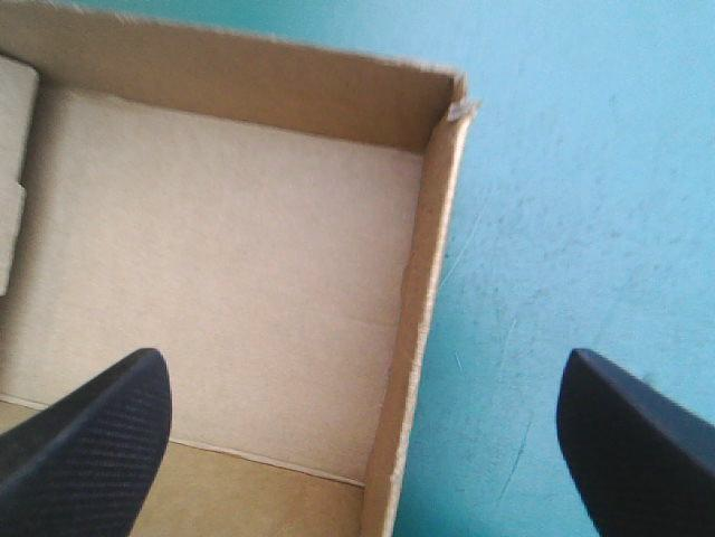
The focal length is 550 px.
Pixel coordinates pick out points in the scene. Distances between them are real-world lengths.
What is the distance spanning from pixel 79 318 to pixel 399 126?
210mm

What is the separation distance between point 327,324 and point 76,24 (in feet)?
0.604

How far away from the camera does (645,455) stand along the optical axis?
9.0 centimetres

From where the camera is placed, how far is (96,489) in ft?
0.302

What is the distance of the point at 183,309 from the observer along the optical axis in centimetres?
31.1

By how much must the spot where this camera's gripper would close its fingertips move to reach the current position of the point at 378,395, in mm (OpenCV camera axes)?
(10, 50, 175)

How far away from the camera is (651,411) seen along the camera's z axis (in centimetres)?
9.2

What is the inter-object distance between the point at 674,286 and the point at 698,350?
3.4cm

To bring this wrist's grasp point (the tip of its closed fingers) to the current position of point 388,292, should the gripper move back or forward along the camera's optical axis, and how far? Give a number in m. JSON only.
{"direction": "forward", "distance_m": 0.180}

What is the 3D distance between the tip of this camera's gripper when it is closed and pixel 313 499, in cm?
18.1

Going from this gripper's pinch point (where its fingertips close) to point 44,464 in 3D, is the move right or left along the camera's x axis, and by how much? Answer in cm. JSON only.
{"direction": "left", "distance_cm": 4.4}

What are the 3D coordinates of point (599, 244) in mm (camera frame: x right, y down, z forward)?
(128, 1, 294)

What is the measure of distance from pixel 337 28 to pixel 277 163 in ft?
0.274

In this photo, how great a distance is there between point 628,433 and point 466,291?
0.206 meters

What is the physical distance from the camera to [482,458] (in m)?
0.294

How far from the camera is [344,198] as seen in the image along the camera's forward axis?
308mm

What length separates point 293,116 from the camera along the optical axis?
0.951 ft

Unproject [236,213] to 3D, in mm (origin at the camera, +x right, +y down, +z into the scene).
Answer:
(-68, -17, 312)

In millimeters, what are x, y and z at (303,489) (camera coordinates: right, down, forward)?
(-27, 125, 282)

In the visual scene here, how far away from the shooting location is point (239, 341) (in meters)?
0.307

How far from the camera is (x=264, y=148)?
0.313 metres

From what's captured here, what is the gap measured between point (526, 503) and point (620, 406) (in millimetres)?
225
